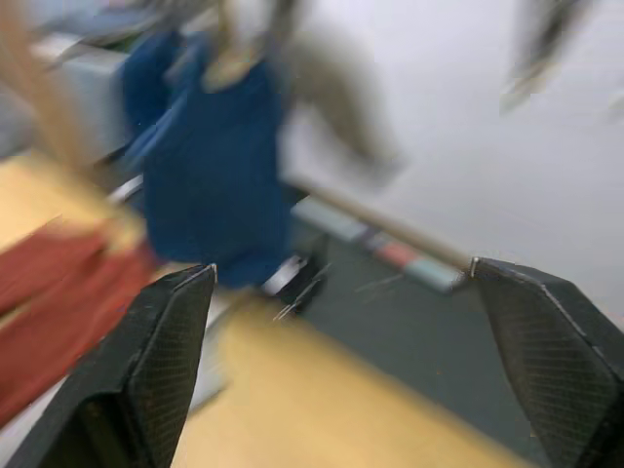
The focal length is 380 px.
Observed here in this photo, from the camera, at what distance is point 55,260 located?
35.2 centimetres

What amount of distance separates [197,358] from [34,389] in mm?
255

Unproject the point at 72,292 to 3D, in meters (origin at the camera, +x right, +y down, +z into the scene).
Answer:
(-0.207, 0.054, 0.326)

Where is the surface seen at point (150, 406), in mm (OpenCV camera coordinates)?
(-27, 29, 63)

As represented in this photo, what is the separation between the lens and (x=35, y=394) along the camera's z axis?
0.857ft

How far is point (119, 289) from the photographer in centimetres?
32.7

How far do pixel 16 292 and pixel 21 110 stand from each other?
0.201 m

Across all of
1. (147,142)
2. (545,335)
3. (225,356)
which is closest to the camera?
(545,335)

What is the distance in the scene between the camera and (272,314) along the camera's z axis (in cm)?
31.4

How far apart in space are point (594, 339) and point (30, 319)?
1.219 feet

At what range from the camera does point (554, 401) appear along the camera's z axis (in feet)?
0.226

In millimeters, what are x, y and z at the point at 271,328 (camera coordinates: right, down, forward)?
(-32, 78, 304)

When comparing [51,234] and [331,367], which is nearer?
[331,367]

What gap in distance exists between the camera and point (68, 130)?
17.11 inches

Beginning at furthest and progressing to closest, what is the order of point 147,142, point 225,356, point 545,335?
point 225,356, point 147,142, point 545,335

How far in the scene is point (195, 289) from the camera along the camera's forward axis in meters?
0.087

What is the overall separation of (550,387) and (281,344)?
0.239 meters

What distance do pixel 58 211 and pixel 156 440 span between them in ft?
1.408

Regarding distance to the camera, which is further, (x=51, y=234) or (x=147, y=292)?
(x=51, y=234)

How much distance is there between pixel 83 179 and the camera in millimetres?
470

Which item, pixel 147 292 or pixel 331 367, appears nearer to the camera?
pixel 147 292

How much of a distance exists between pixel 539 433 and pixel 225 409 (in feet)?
0.733

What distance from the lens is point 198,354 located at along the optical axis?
0.089 meters
